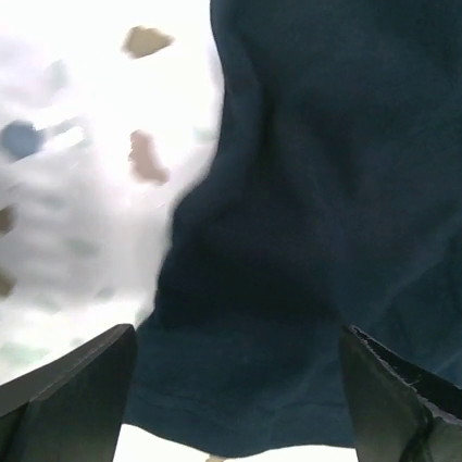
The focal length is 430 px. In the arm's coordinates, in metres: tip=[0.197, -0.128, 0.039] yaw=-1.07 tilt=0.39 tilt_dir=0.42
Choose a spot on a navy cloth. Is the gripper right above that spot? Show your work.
Navy cloth: pixel (400, 188)
Where the gripper would land: (235, 297)
Offset right in the image: about 0.061 m
Offset up in the image: about 0.044 m
Image right, in the arm's axes = (cos(yaw), sin(yaw)) = (cos(-1.07), sin(-1.07)) = (0.480, -0.877)
Image up, in the arm's axes = (-sin(yaw), cos(yaw)) = (0.877, 0.480)
Move = offset right * image right + offset up * image up = 0.061 * (0.480, -0.877) + 0.044 * (0.877, 0.480) = (0.068, -0.032) m
Target = tip + move = (0.197, -0.128) + (0.068, -0.032) = (0.265, -0.160) m
Distance to move = sqrt(0.068^2 + (-0.032)^2) = 0.075 m
Lined up (within 0.02 m)? 0.075 >= 0.02, so no
